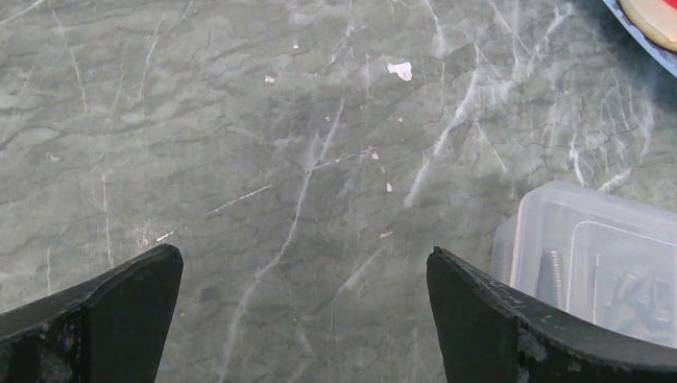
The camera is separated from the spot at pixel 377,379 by 16.7 centimetres.
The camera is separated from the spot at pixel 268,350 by 16.6 centimetres.
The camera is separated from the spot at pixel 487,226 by 19.5 centimetres.
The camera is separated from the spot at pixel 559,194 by 15.7 centimetres.
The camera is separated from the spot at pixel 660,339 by 14.6 centimetres.
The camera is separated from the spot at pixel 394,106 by 21.2 centimetres.
